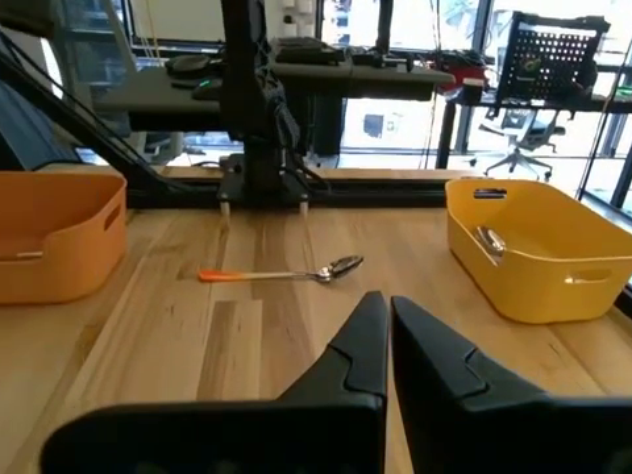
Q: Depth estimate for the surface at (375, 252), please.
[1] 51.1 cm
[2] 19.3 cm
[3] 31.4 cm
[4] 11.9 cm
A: 1
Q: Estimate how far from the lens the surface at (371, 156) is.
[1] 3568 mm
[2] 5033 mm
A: 1
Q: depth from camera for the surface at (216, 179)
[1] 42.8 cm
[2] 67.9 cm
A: 2
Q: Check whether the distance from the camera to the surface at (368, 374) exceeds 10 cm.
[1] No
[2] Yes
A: 1
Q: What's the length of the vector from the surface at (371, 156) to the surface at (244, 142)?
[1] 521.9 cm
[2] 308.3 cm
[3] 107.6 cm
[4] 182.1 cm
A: 2
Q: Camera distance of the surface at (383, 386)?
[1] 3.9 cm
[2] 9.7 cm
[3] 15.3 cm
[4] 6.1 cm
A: 4
